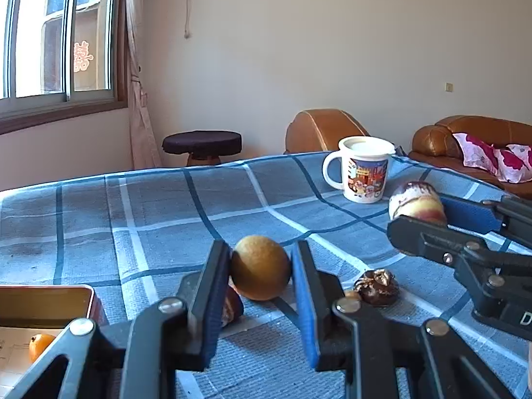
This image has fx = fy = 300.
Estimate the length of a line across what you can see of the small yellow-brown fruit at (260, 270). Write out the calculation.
Actual span ≈ 2.7 cm
Edge pixels: (260, 235), (260, 300)
Apparent span = 300 - 235 = 65 px
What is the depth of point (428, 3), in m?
2.185
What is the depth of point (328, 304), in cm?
8.1
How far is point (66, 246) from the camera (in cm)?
31.4
